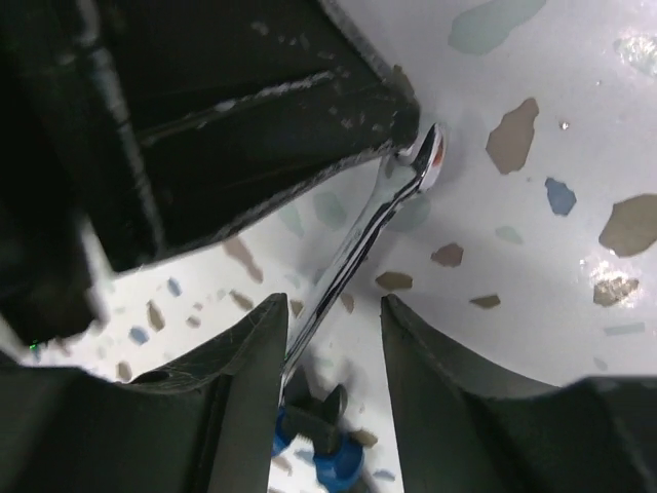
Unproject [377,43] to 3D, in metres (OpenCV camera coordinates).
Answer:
(0.012, -0.061, 0.117)

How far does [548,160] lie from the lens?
0.112 m

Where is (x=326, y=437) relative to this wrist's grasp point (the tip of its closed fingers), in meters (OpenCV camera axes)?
(-0.003, 0.063, 0.028)

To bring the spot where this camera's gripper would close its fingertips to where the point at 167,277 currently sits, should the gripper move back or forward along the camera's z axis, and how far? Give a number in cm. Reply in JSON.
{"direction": "forward", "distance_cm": 5.3}

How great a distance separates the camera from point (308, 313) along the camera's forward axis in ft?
0.554

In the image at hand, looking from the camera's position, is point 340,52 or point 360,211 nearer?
point 340,52

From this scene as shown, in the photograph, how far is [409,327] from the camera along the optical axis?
0.348ft

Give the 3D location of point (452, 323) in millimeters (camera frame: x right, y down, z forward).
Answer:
(42, 25, 146)

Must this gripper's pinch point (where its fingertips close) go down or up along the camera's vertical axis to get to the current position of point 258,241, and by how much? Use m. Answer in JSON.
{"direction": "up", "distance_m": 0.022}

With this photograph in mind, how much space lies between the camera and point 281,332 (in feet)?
0.410

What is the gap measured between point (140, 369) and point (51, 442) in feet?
0.820

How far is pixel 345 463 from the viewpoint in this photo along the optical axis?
183 millimetres

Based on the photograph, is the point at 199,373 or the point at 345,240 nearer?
the point at 199,373

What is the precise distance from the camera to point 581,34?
0.097 m

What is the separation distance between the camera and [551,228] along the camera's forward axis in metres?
0.119

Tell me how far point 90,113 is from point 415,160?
0.078 meters

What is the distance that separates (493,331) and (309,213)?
0.078m

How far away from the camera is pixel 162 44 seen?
62mm

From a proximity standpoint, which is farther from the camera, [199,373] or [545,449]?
[199,373]

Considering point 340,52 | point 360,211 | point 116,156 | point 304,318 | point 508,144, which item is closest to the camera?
point 116,156

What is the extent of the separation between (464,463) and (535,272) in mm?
84

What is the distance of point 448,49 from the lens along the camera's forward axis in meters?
0.110

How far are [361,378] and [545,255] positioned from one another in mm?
93

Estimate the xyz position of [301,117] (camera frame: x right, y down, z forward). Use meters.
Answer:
(-0.007, -0.027, 0.079)

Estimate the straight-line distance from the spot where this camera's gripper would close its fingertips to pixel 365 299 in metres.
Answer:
0.015

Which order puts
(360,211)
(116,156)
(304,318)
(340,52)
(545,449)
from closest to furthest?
(545,449), (116,156), (340,52), (360,211), (304,318)

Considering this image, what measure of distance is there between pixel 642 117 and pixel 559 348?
0.243 feet
